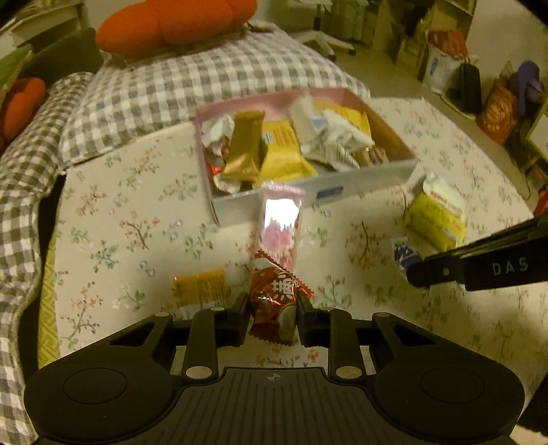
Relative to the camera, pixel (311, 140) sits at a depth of 27.7 centimetres.
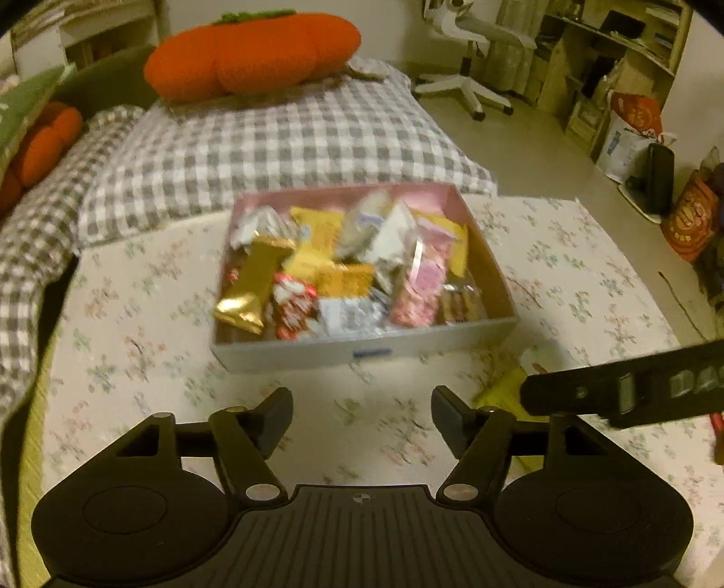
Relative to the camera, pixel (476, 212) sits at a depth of 41.1 centimetres.
